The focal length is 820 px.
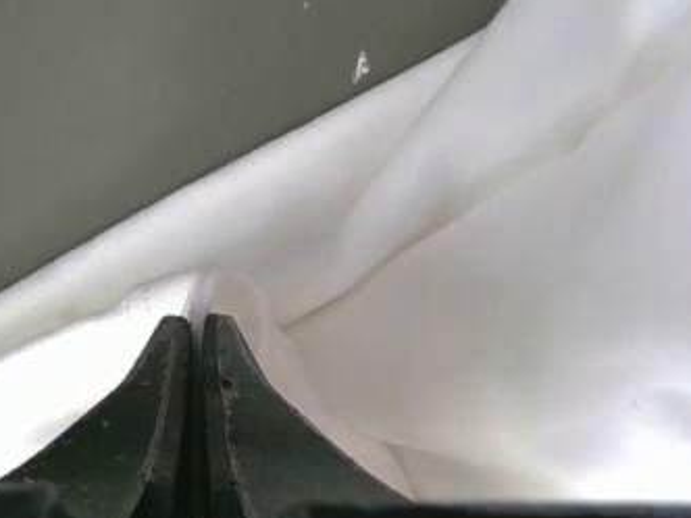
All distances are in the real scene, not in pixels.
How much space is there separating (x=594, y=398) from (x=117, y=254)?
118 millimetres

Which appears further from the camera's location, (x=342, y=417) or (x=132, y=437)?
(x=342, y=417)

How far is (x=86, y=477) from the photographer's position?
0.08m

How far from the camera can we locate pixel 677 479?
170 mm

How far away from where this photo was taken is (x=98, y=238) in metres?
0.21

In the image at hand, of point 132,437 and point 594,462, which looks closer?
point 132,437

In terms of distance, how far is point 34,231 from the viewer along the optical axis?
0.22 metres

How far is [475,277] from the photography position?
0.571ft

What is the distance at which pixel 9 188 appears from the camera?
0.703 feet

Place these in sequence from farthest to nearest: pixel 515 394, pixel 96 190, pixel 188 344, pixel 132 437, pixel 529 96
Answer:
pixel 96 190 → pixel 515 394 → pixel 529 96 → pixel 188 344 → pixel 132 437

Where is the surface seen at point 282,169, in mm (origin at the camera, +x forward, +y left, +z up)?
(184, 15, 20)

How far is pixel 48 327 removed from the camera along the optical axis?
0.23 meters

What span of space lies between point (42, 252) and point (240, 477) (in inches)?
6.34

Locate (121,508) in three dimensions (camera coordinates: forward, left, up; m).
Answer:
(0.068, 0.019, -0.021)

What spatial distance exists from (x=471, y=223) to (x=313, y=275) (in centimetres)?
3.9

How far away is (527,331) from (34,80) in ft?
0.43

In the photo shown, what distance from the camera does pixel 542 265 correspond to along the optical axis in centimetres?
16.8

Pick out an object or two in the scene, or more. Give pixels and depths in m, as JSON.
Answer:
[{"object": "white cloth", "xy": [596, 238], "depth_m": 0.162}]
